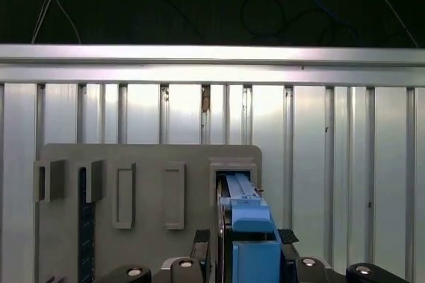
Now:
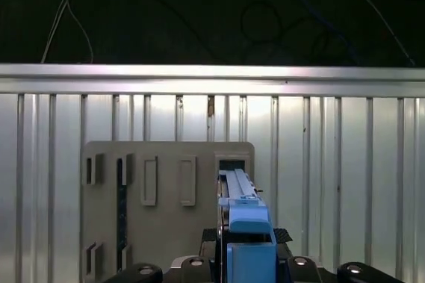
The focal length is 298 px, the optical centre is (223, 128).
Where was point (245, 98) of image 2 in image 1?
[250, 89]
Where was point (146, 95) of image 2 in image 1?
[121, 84]
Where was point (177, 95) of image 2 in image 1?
[162, 84]
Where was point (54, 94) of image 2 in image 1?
[1, 83]
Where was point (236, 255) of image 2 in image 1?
moved
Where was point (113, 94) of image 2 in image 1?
[79, 83]
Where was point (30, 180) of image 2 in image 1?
out of view
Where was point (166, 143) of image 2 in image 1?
[146, 147]
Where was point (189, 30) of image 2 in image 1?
[185, 22]
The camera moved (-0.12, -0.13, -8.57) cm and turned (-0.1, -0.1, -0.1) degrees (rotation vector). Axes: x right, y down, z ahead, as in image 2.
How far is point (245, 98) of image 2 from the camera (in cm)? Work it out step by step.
In image 1: (250, 89)
Lens distortion: small
With the camera's turn undone = (250, 89) rotated by (0.1, 0.1, 0.1) degrees = (251, 89)
Disparity in y = 89 - 98 = -9 px, too small to triangulate
Depth ≈ 37.5 cm
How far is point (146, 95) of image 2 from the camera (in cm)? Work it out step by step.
In image 1: (121, 84)
Lens distortion: small
With the camera's turn undone = (121, 84) rotated by (0.1, 0.1, 0.1) degrees = (122, 83)
Disparity in x = 122 - 146 = -24 px
Pixels from centre = 122 - 223 = -101 px
Depth = (focal length × move right - pixels from centre × move ahead) / disparity = (298 × (-0.12) - (-101) × (-8.57)) / (-24) = (-35.76 - 865.57) / (-24) = -901.33 / (-24) = 37.6 cm
